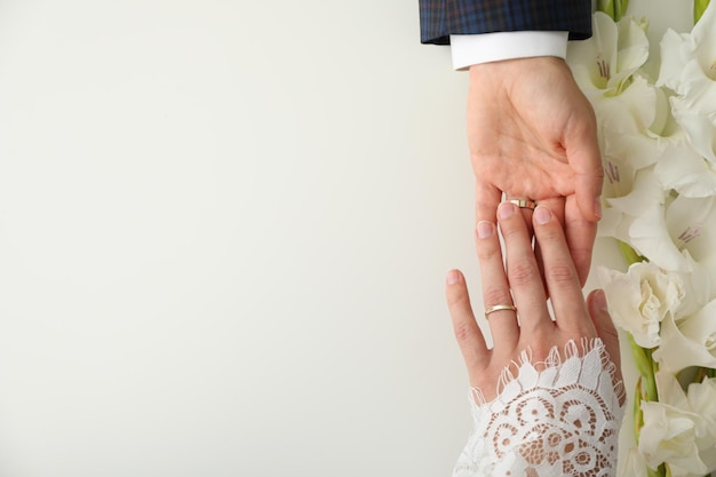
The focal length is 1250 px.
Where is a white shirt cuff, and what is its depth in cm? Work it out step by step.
Position in the image: (506, 46)
Endpoints: (451, 50), (566, 41)
Span in the image = √((566 − 451)² + (50 − 41)²) = 115 px
True span ≈ 7.3 cm
Depth = focal length × true span / span in the image = 1250 × 7.3 / 115 = 79.3 cm
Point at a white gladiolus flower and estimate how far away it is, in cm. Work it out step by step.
Position in the image: (642, 300)
Endpoints: (605, 268), (660, 341)
Span in the image = √((660 − 605)² + (341 − 268)²) = 91 px
True span ≈ 5.7 cm
Depth = focal length × true span / span in the image = 1250 × 5.7 / 91 = 78.3 cm
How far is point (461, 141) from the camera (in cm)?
84.0
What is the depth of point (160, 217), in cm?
84.1
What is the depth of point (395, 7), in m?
0.83
